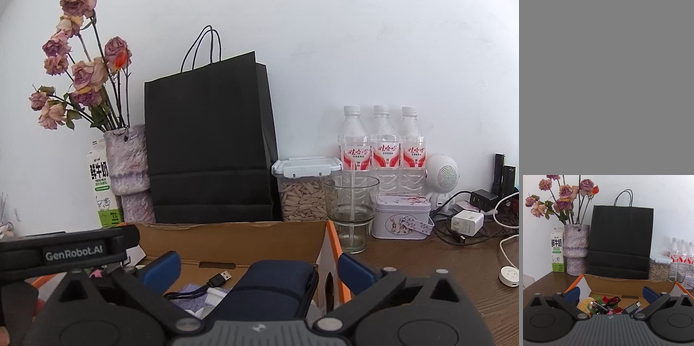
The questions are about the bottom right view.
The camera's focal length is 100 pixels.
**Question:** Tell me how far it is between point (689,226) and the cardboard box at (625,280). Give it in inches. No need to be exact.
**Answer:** roughly 20 in

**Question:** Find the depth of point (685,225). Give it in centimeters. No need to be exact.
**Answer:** roughly 40 cm

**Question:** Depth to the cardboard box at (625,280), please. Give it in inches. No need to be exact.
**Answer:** roughly 12 in

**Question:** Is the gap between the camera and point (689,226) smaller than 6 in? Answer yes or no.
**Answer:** no

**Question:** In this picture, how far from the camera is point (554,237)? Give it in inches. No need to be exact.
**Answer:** roughly 17 in

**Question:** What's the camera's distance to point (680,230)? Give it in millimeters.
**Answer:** roughly 416 mm

